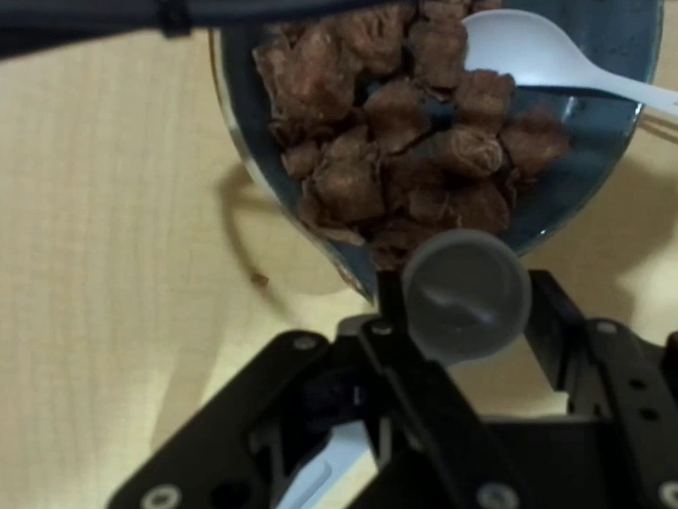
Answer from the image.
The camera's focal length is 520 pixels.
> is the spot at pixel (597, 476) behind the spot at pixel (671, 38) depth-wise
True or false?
false
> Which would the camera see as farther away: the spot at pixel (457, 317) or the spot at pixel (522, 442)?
the spot at pixel (457, 317)
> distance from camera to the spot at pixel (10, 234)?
about 8.3 inches
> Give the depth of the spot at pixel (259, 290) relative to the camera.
about 9.5 inches
